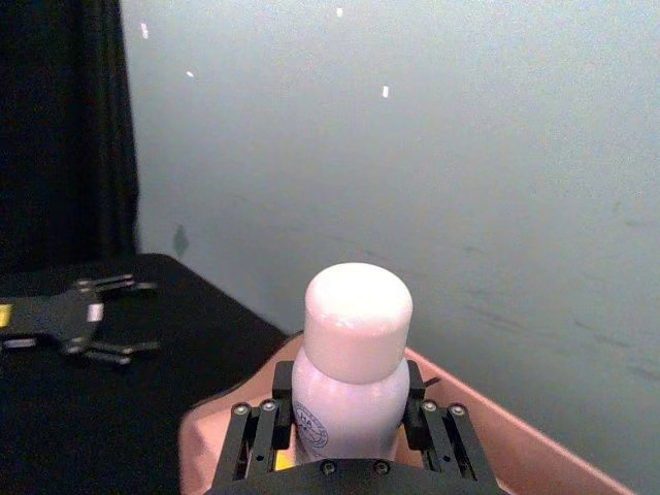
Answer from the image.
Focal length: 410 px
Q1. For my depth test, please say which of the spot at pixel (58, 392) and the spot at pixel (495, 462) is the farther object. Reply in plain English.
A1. Looks like the spot at pixel (58, 392).

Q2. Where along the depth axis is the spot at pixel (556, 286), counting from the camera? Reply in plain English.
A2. I'd say 35.1 cm.

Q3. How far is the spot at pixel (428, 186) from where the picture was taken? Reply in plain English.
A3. The depth is 42.3 cm.

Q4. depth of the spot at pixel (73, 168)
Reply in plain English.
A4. Depth: 87.0 cm.

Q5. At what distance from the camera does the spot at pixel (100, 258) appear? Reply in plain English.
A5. Roughly 95.2 cm.

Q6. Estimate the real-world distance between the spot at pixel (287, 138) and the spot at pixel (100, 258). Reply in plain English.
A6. That's roughly 64.1 cm.

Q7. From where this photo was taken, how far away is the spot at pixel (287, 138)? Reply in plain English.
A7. Maybe 56.6 cm.

